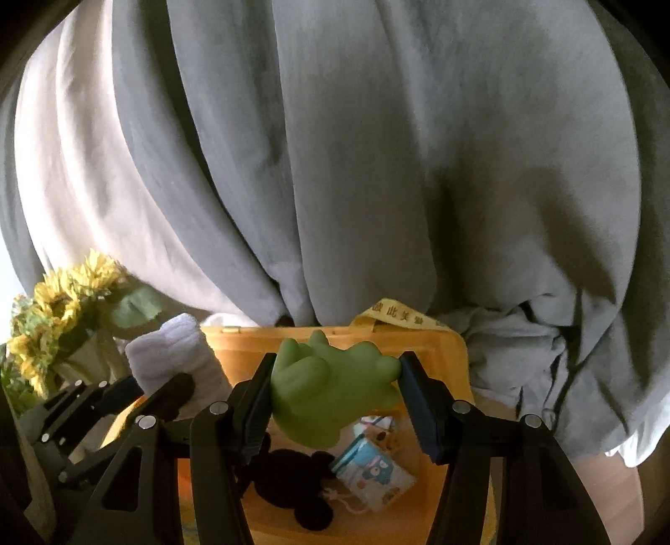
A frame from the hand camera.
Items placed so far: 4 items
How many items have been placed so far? Four items have been placed so far.
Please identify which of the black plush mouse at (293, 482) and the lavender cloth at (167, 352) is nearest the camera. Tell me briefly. Looks like the lavender cloth.
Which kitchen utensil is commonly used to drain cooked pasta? A colander.
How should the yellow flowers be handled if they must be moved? They should be held gently by the stems so that the petals are not crushed.
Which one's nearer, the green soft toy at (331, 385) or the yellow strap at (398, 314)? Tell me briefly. Should be the green soft toy.
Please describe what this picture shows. A black gripper holds a soft-looking green object above an orange container with several small items inside, in front of grey and pale curtains, with yellow flowers to the left.
